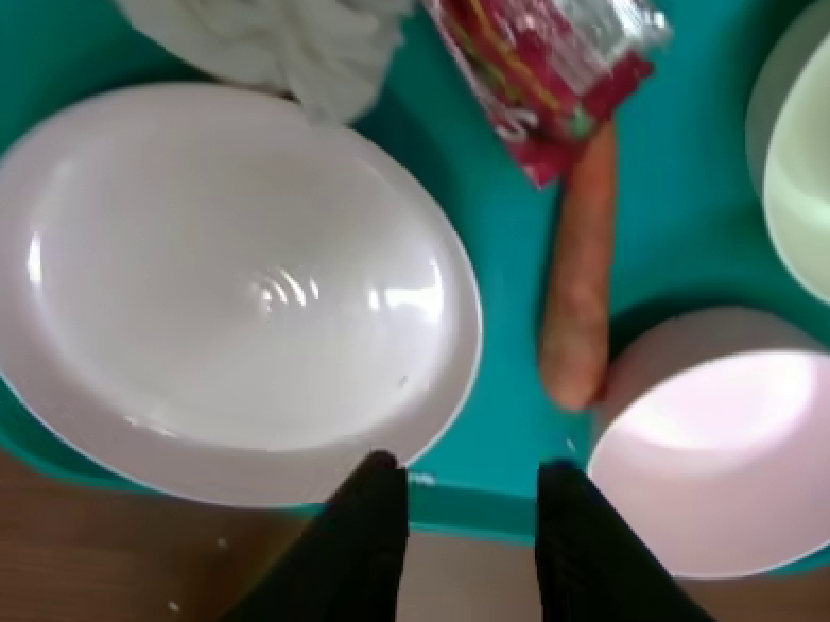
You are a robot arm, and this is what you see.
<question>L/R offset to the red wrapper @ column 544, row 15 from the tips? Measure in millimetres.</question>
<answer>22 mm right to line up with the red wrapper @ column 544, row 15.</answer>
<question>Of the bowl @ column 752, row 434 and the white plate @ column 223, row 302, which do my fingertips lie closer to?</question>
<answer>The white plate, it's closer.</answer>
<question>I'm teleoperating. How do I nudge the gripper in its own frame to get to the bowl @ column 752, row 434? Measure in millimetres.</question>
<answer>The fingertips will meet the bowl @ column 752, row 434 after a gripper-frame move of 127 mm right, 144 mm down and 172 mm forward.</answer>
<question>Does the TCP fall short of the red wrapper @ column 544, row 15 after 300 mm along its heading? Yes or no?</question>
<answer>no</answer>
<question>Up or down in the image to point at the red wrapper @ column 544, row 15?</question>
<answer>Move the hand up.</answer>
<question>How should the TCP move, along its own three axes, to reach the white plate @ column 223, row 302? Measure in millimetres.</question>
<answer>Using the gripper's own axes, the move from the fingertips to the white plate @ column 223, row 302 is 98 mm left, 68 mm down and 161 mm forward.</answer>
